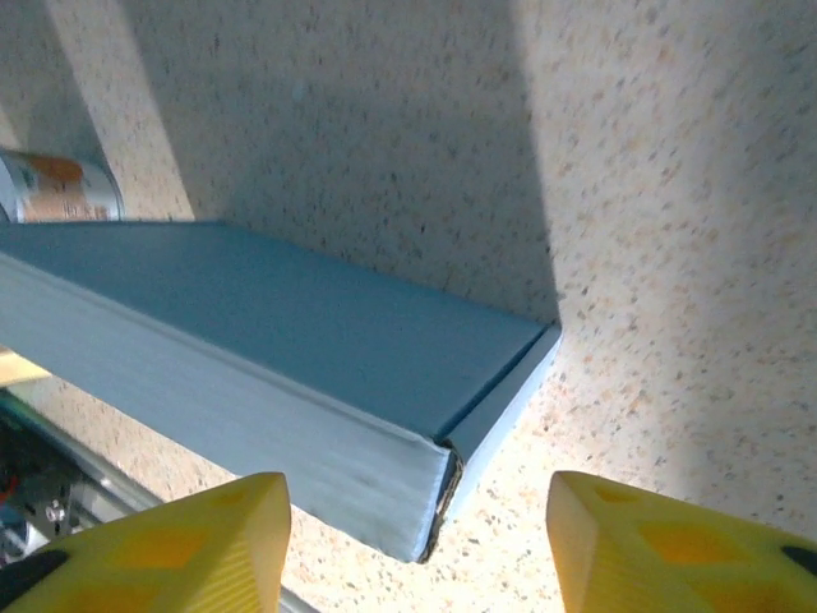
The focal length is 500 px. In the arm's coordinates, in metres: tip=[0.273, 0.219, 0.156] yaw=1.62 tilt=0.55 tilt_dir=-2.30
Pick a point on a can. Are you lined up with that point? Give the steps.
Can: pixel (44, 188)
Where the gripper would land: (441, 472)
Error right in the image ≈ -0.272 m
Error up in the image ≈ 0.091 m
Image right, in the arm's axes = (cos(yaw), sin(yaw)) = (cos(1.62), sin(1.62)) = (-0.049, 0.999)
Image up, in the arm's axes = (-sin(yaw), cos(yaw)) = (-0.999, -0.049)
Move = error right · image right + error up · image up = -0.272 · (-0.049, 0.999) + 0.091 · (-0.999, -0.049) = (-0.078, -0.276) m
New position = tip + move = (0.273, 0.219) + (-0.078, -0.276) = (0.195, -0.057) m
Distance to move = √((-0.078)² + (-0.276)²) = 0.287 m
Lined up (within 0.02 m)? 0.287 ≥ 0.02, so no
